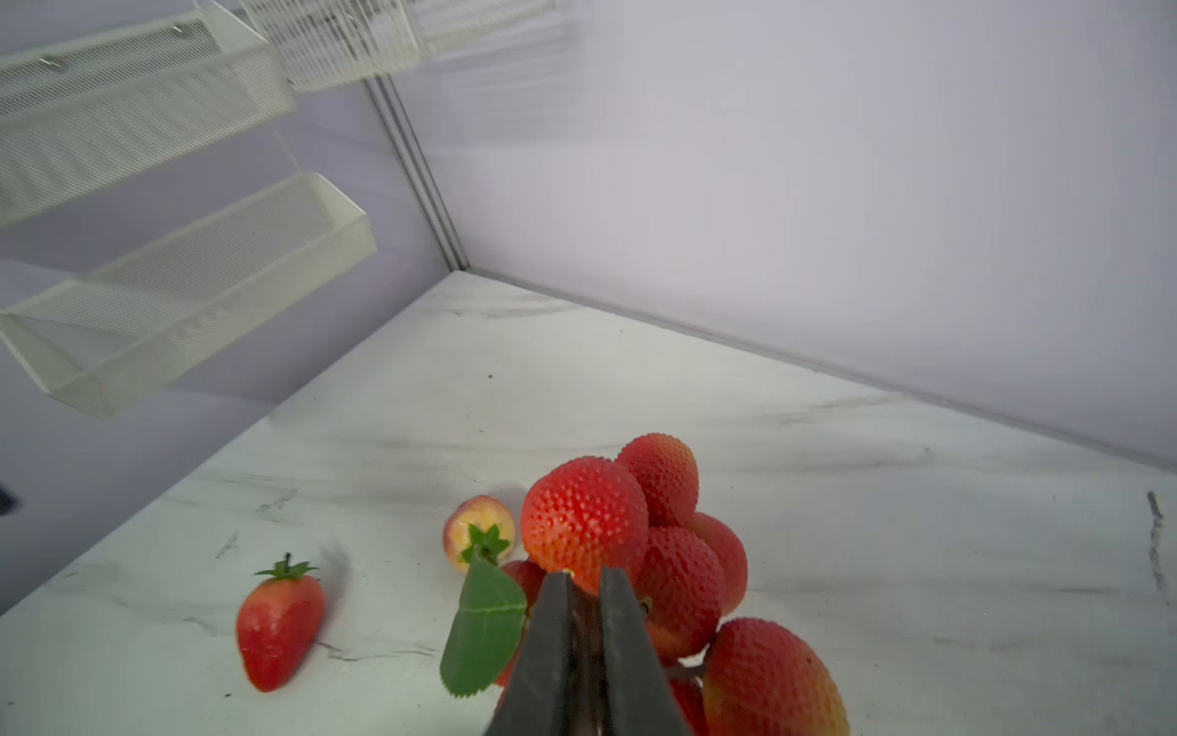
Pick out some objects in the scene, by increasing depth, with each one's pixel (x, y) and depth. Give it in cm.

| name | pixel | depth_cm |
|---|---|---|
| red strawberry | [588, 515] | 11.3 |
| red strawberry | [534, 577] | 11.8 |
| red strawberry | [680, 583] | 12.3 |
| red strawberry | [730, 551] | 14.6 |
| red strawberry | [665, 468] | 15.9 |
| red strawberry | [276, 625] | 31.8 |

